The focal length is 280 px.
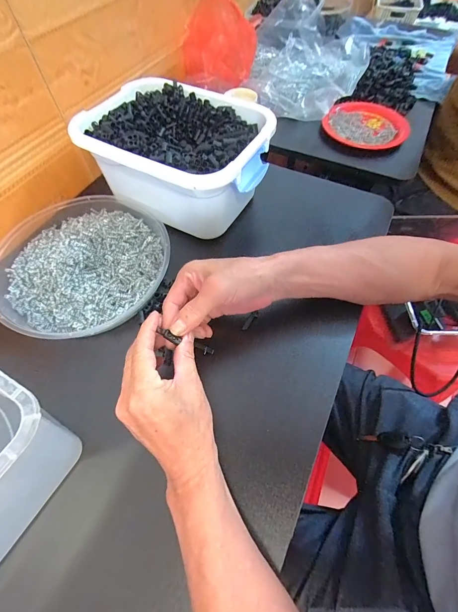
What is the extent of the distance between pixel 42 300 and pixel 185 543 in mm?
321

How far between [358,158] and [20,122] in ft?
1.813

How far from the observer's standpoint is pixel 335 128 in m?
0.586

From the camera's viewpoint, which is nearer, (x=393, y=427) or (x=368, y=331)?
(x=393, y=427)

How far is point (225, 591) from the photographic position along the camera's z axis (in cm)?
19.9

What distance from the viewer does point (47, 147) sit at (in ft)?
1.386

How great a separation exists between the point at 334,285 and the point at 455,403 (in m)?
0.311

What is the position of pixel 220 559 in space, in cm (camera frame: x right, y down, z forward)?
(-0.6, 18.6, 20.8)

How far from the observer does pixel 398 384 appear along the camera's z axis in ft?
1.685

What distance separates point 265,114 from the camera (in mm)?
393

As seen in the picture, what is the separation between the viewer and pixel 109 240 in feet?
1.263

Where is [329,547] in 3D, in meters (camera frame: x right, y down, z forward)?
(0.142, 0.340, 0.398)

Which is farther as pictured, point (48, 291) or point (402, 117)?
point (402, 117)

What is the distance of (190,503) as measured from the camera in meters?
0.229

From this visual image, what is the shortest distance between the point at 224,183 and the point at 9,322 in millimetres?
304

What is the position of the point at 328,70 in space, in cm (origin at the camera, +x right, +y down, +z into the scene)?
(21.3, -50.4, 60.4)

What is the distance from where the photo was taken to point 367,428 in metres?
0.474

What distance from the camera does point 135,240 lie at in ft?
1.341

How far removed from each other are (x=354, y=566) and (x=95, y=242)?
55.1 centimetres

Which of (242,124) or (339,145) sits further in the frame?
(339,145)

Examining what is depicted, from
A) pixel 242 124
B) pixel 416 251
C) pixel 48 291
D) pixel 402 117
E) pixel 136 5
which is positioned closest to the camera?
pixel 416 251

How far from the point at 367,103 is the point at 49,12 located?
59.9 centimetres

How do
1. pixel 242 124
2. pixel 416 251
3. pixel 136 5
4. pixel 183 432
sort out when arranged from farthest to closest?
pixel 136 5, pixel 242 124, pixel 416 251, pixel 183 432
